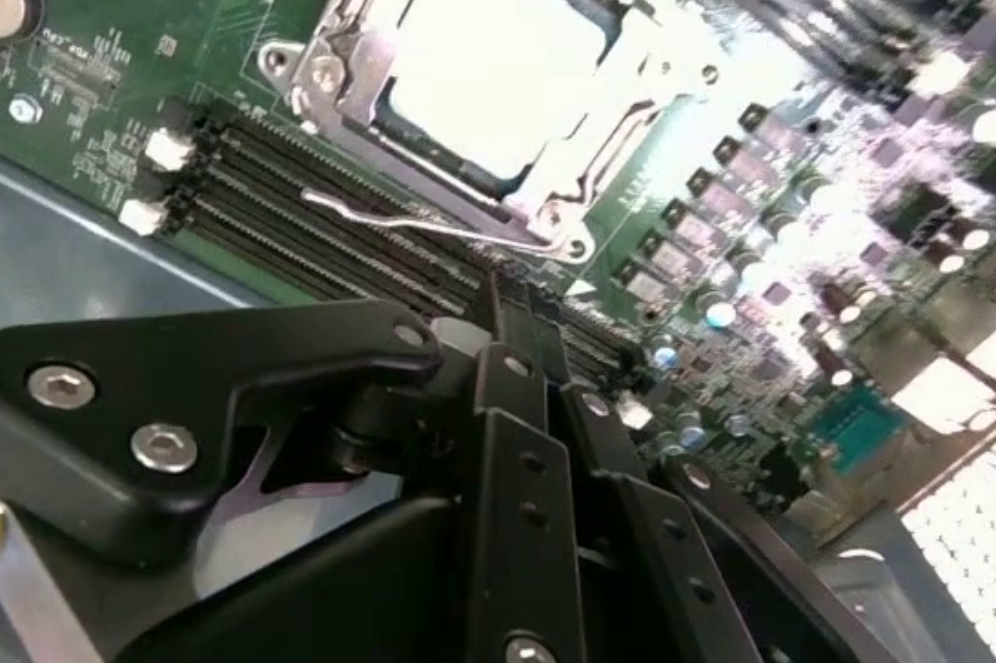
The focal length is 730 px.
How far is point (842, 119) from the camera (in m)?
0.185
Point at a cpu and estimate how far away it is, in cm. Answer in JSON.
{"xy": [496, 57], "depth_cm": 17.3}
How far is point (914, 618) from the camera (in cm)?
18.5
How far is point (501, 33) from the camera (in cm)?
17.0
